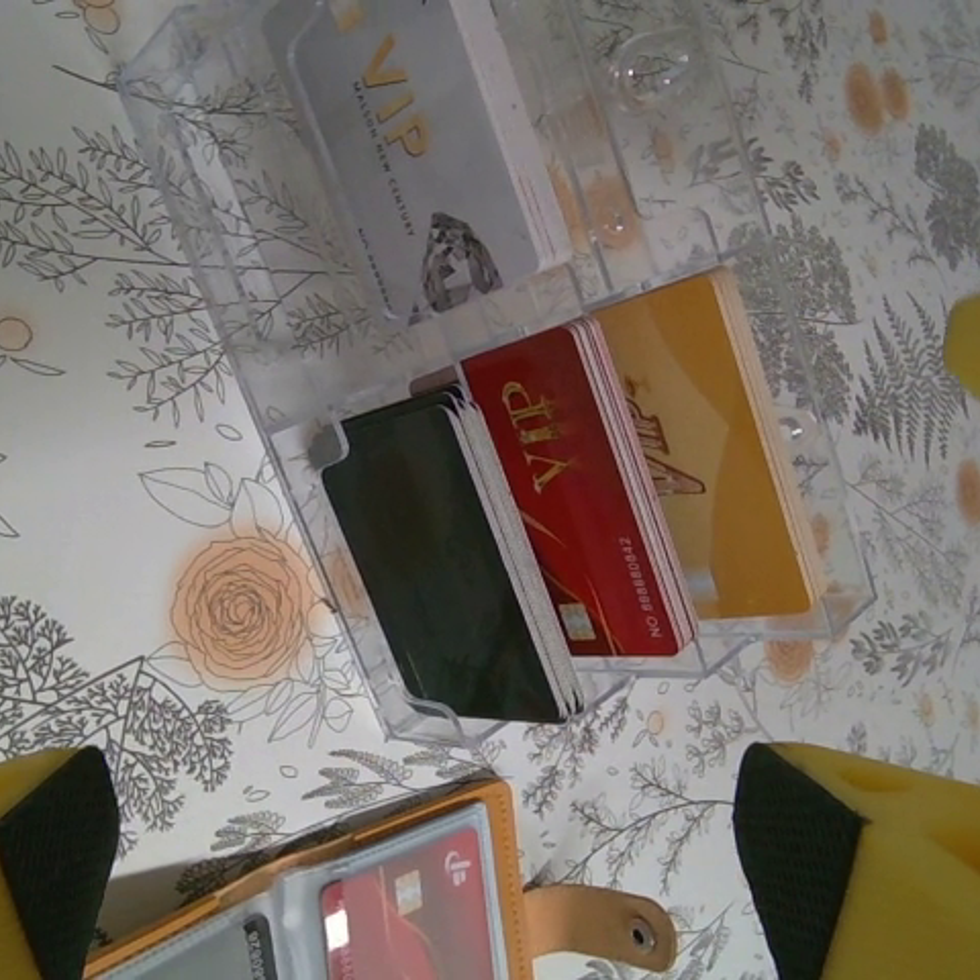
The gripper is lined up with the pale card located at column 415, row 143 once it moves 0.1 cm to the left and 6.4 cm up.
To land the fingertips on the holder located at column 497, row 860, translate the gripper 2.5 cm to the right, 13.9 cm down and 10.2 cm forward.
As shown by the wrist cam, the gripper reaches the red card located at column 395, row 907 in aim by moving down.
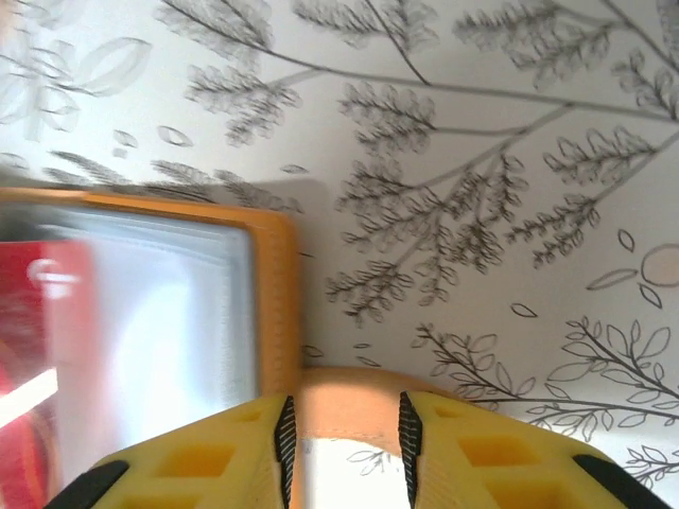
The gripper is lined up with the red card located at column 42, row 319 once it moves 7.7 cm to the left and 1.3 cm up.
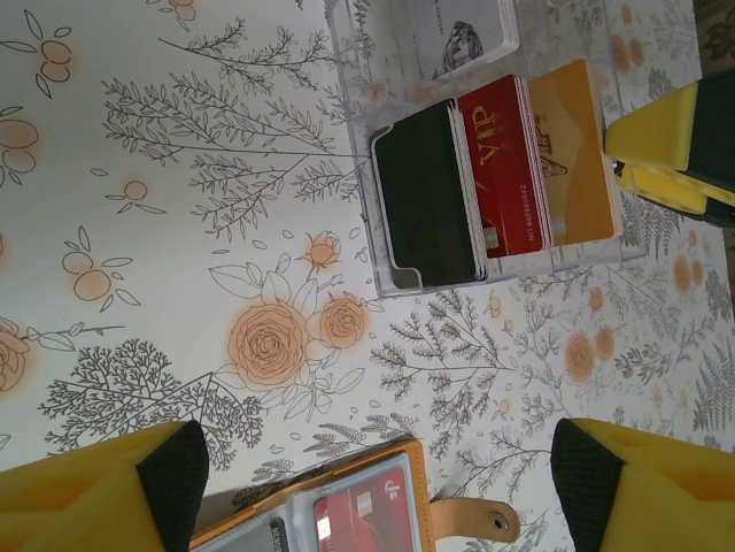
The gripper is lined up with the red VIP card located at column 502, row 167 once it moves 6.1 cm to the right and 2.5 cm up.
